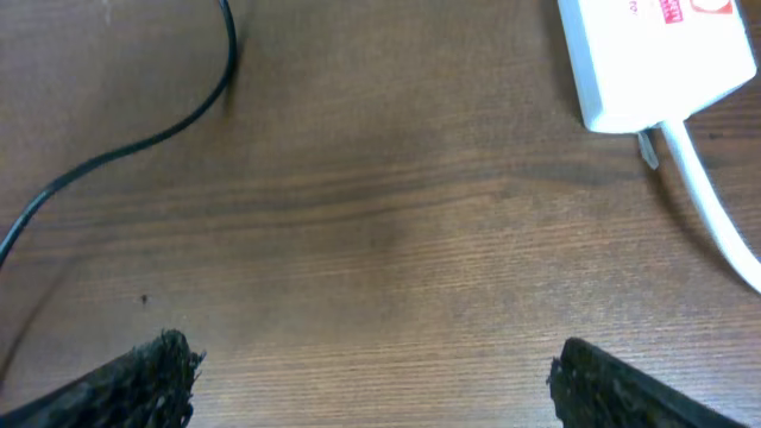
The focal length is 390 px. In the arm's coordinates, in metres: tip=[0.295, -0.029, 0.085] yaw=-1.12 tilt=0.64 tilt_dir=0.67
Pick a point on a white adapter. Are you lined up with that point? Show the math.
White adapter: pixel (661, 54)
Where the gripper would land if lowered straight down: (409, 322)
Offset right in the picture ≈ 0.112 m
Offset up in the picture ≈ 0.115 m
Picture right, in the arm's axes = (cos(yaw), sin(yaw)) = (cos(-1.12), sin(-1.12)) = (0.436, -0.900)
Picture up, in the arm's axes = (-sin(yaw), cos(yaw)) = (0.900, 0.436)
Move = offset right × picture right + offset up × picture up = 0.112 × (0.436, -0.900) + 0.115 × (0.900, 0.436) = (0.152, -0.051) m
Goal = tip + move = (0.295, -0.029) + (0.152, -0.051) = (0.447, -0.080) m
Distance to move = √(0.152² + (-0.051)²) = 0.160 m
Lined up (within 0.02 m)? 0.160 ≥ 0.02, so no
